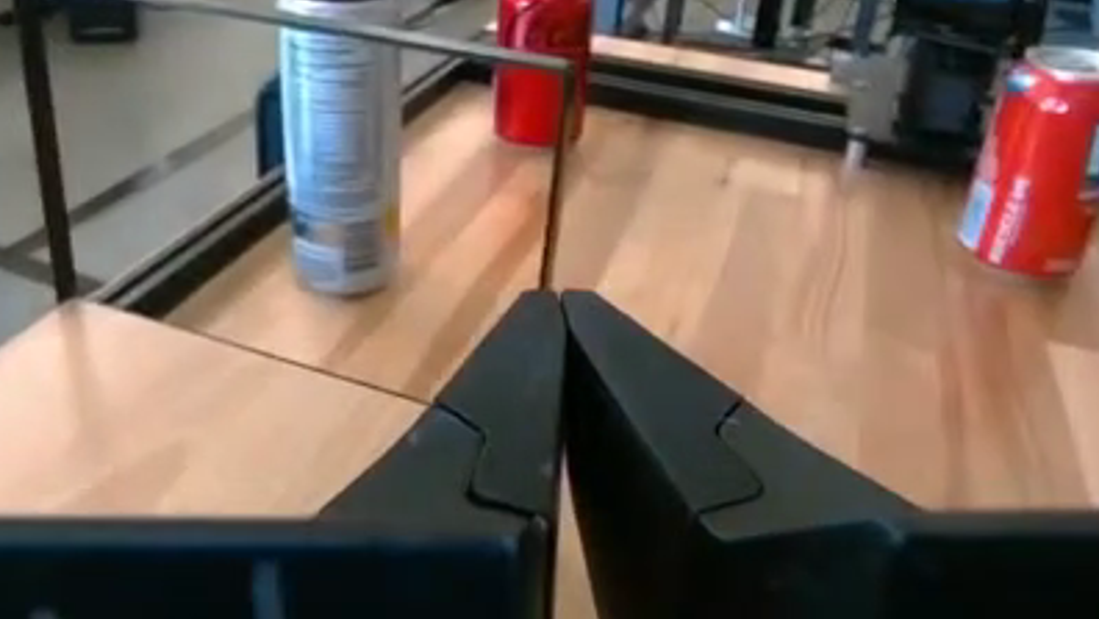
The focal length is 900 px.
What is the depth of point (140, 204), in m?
2.316
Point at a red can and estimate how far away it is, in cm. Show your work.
Location: (1069, 104)
Endpoints: (1013, 270), (1086, 51)
Apparent size = √((1086 - 1013)² + (270 - 51)²) = 231 px
Real size ≈ 12.5 cm
Distance = focal length × real size / apparent size = 900 × 12.5 / 231 = 48.7 cm
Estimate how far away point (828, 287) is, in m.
0.493
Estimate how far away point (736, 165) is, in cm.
63.1
